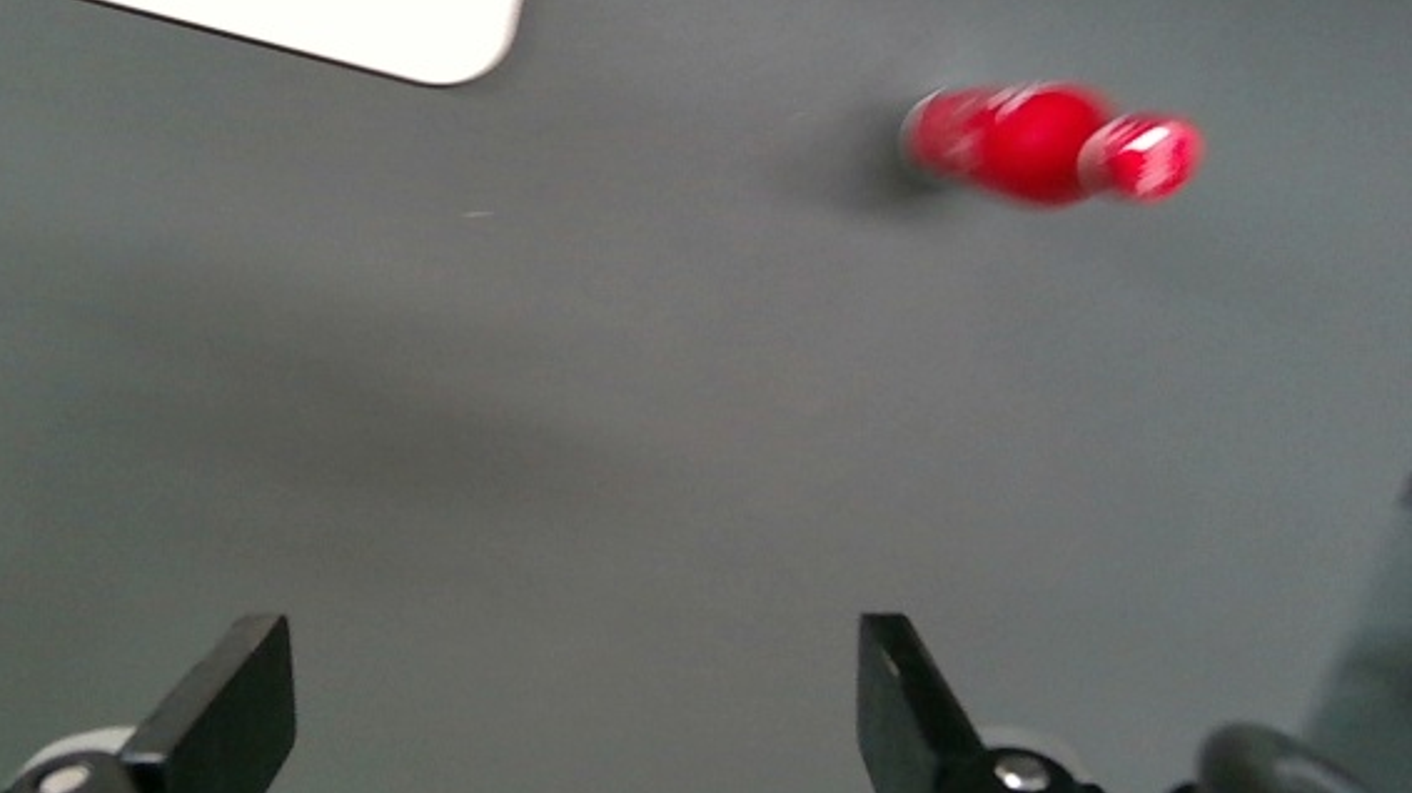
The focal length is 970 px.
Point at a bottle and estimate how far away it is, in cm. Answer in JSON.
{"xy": [1039, 143], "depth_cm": 34.5}
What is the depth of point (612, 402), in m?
0.506
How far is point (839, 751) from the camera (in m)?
0.551
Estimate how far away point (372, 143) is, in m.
0.473
